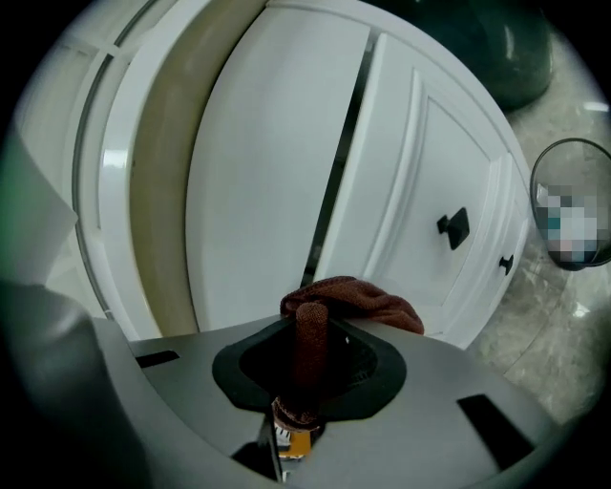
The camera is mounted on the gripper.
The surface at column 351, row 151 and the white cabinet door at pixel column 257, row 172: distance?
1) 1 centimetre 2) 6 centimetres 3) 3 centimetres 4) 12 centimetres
2
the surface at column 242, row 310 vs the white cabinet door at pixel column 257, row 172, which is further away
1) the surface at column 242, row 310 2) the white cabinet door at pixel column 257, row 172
1
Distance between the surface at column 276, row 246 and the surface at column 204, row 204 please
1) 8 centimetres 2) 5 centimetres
2
